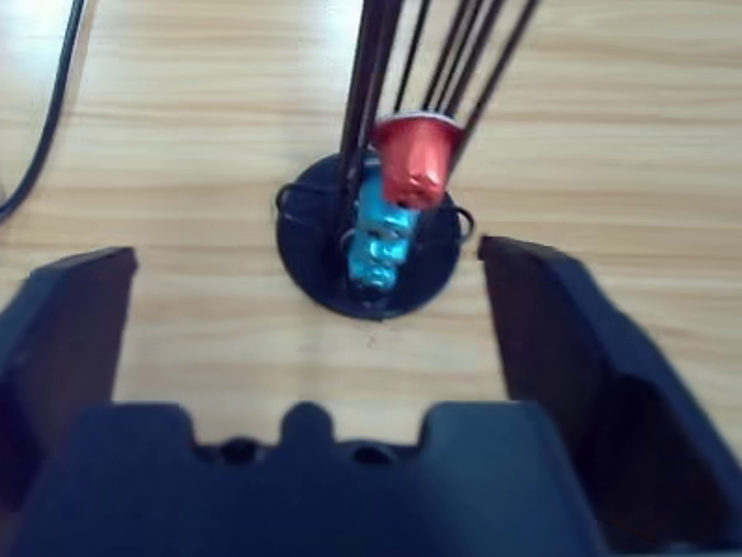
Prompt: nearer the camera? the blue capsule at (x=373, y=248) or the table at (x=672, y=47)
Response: The blue capsule.

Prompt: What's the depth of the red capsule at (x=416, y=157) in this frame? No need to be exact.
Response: Approximately 19 centimeters.

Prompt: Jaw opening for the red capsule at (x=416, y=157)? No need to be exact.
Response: Approximately 3 centimeters.

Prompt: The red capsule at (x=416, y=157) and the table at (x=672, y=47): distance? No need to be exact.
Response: Approximately 33 centimeters.

